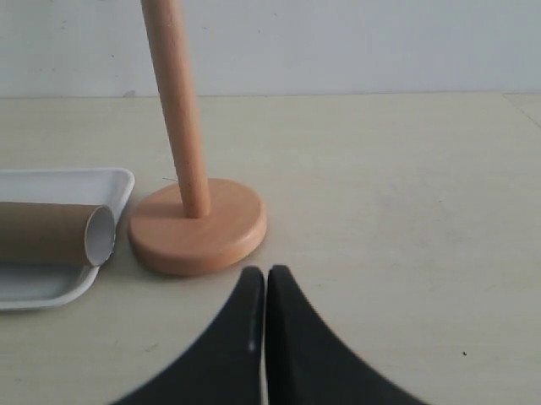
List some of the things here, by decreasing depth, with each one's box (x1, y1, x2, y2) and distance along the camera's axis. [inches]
- wooden paper towel holder: [128, 0, 266, 276], 14.9 in
- white tray: [0, 168, 134, 310], 13.6 in
- brown cardboard tube: [0, 202, 116, 266], 12.8 in

